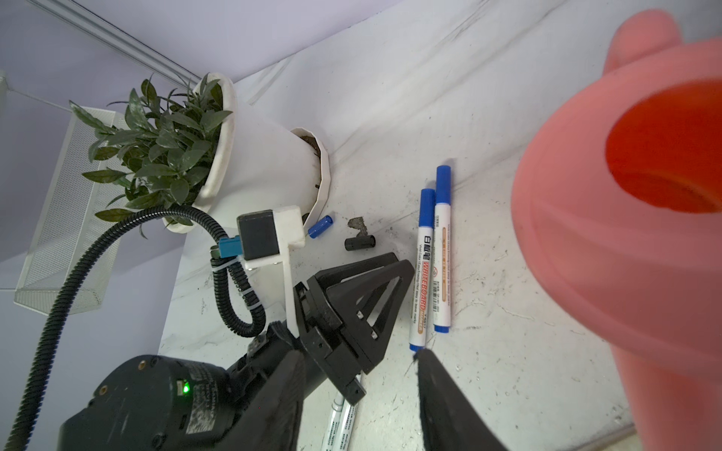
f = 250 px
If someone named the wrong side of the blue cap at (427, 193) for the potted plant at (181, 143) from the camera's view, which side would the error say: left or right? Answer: right
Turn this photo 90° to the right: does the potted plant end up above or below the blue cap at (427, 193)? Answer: above
